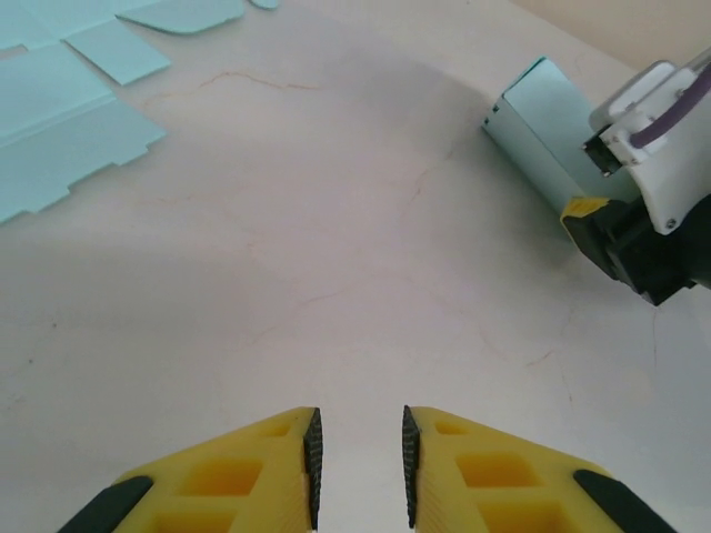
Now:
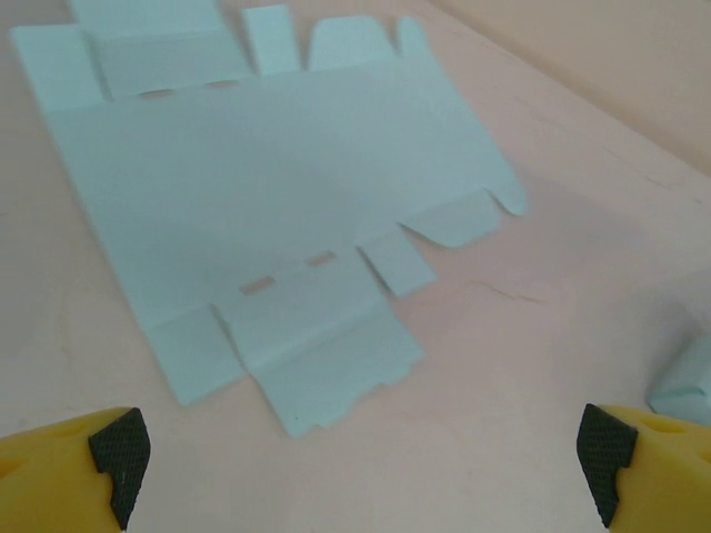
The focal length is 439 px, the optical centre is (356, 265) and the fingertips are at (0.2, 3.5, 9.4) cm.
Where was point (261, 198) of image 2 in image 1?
out of view
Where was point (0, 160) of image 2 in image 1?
out of view
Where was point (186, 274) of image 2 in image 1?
out of view
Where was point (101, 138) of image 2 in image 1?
out of view
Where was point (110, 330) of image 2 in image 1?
out of view
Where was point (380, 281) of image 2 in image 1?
[100, 71]
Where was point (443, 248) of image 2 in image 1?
[175, 34]
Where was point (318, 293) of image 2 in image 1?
[10, 86]
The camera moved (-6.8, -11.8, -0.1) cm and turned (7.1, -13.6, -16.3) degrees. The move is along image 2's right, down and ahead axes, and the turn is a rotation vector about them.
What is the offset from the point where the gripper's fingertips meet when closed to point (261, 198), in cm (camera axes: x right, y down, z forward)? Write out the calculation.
In image 1: out of view, so can't triangulate
Estimated depth ≈ 28.1 cm
Right of the camera = (x - centre x) × depth / focal length = (261 - 356) × 28.1 / 439 = -6.1 cm
Down from the camera = (y - centre y) × depth / focal length = (198 - 265) × 28.1 / 439 = -4.3 cm
From the fingertips = (right, down, depth) - fingertips = (-6.1, -4.3, 28.1) - (0.2, 3.5, 9.4) = (-6.3, -7.8, 18.7) cm
Would the fingertips close on that exact spot? no
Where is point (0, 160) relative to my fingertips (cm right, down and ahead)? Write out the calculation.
In image 1: out of view, so can't triangulate
Estimated depth ≈ 23.1 cm
Right of the camera ≈ -19.0 cm
Down from the camera ≈ -5.6 cm
From the fingertips = (right, down, depth) - fingertips = (-19.0, -5.6, 23.1) - (0.2, 3.5, 9.4) = (-19.2, -9.1, 13.7) cm
Would the fingertips close on that exact spot? no
